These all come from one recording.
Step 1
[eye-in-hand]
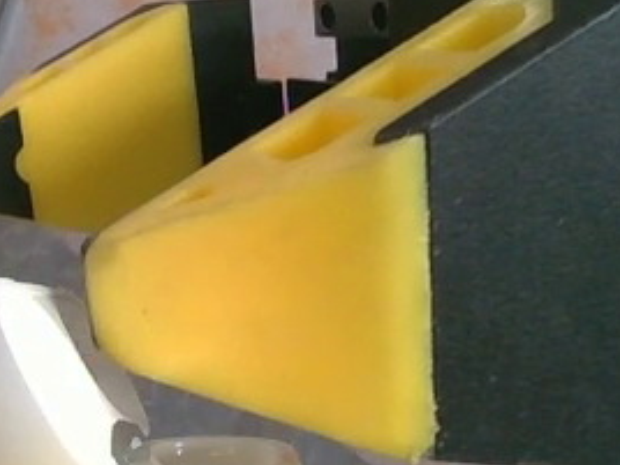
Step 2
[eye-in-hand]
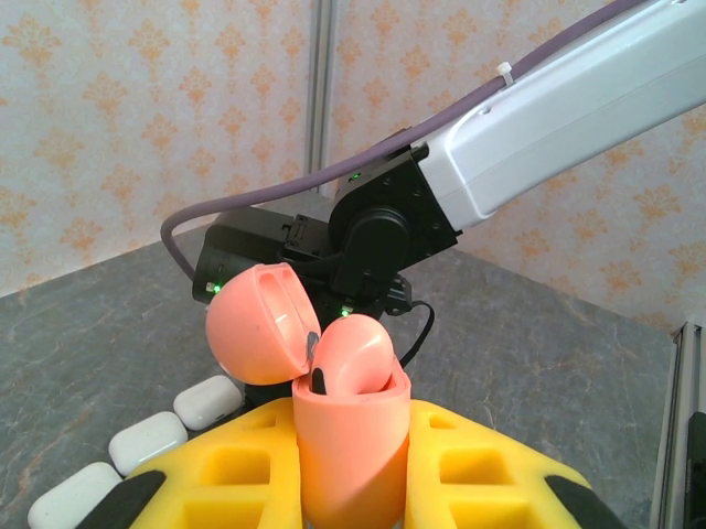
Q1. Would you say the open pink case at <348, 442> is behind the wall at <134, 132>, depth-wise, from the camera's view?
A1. no

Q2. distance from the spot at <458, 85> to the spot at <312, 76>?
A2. 0.298 meters

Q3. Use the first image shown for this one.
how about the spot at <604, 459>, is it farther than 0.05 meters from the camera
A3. yes

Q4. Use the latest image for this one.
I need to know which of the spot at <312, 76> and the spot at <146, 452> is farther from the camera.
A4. the spot at <312, 76>

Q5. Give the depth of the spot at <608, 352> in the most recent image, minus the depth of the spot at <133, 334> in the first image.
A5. 0.466 meters

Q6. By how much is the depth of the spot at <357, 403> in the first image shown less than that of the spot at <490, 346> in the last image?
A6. 0.457 meters

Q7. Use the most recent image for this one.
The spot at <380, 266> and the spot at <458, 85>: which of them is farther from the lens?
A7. the spot at <458, 85>

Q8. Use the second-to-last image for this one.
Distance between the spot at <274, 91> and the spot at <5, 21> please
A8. 0.668 meters

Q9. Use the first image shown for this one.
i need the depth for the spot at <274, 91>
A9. 0.216 meters

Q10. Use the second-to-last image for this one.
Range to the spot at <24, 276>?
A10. 0.707 meters

